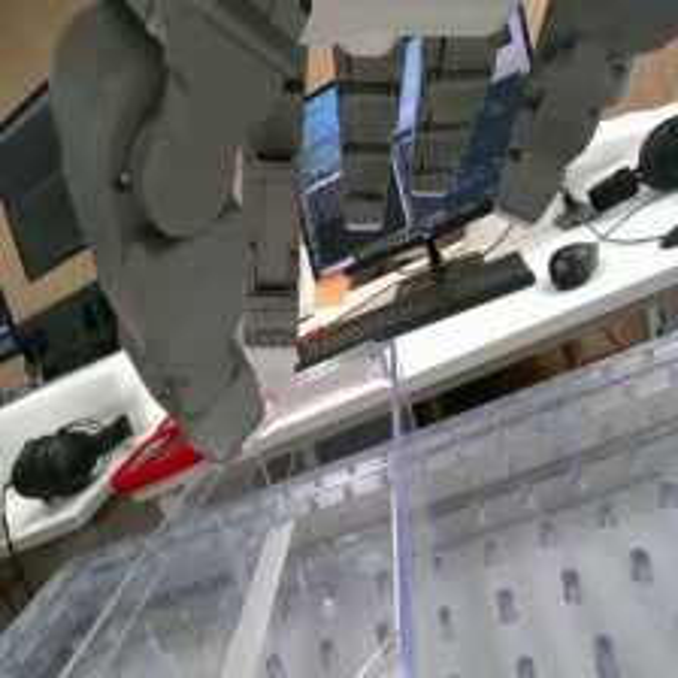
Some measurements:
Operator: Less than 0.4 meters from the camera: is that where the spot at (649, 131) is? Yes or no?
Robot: no
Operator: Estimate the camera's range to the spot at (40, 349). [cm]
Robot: about 107.5 centimeters
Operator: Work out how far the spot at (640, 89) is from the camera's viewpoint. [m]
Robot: about 2.121 meters
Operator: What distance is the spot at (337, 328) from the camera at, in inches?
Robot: about 35.3 inches
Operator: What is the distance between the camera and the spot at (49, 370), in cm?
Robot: about 107.0 centimeters
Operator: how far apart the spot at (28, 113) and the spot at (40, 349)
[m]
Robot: about 0.479 meters
